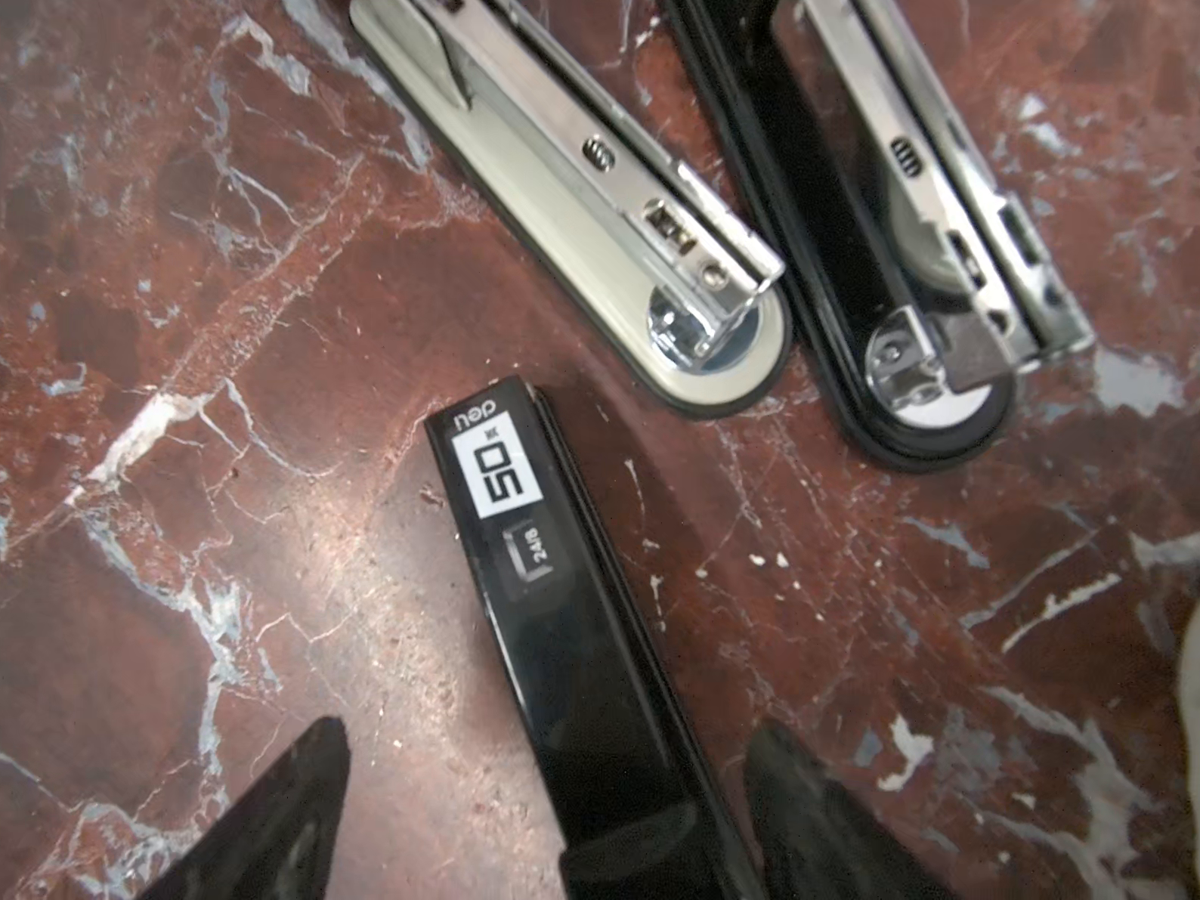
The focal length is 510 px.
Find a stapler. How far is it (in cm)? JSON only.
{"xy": [665, 268], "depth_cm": 11.3}
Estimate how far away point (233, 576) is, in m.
0.150
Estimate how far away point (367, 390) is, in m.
0.149
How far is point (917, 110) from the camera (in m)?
0.108
